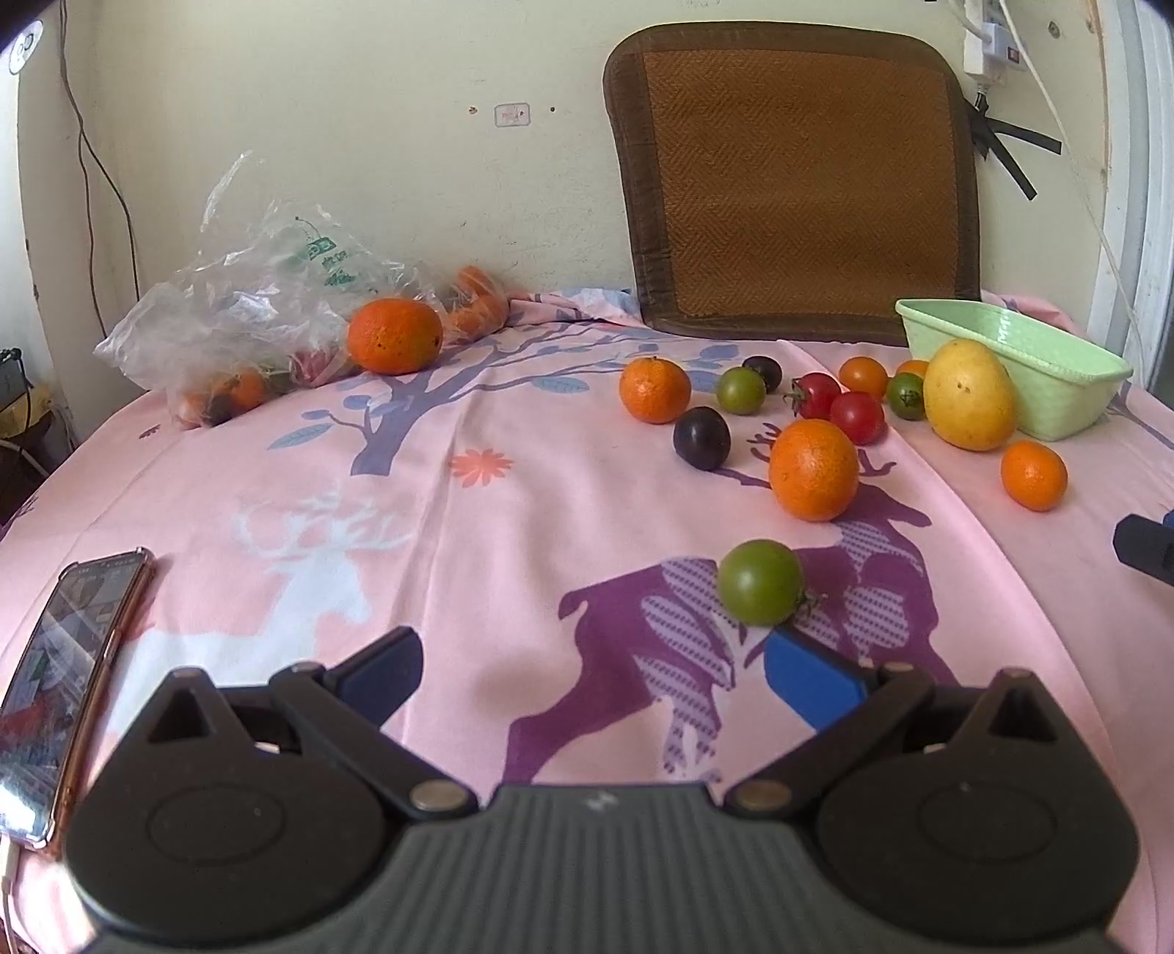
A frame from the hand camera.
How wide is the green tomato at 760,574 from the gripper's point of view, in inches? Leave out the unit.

1.1

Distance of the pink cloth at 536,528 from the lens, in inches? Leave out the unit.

8.8

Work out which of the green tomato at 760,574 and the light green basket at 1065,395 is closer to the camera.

green tomato

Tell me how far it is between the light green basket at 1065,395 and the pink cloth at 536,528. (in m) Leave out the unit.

0.318

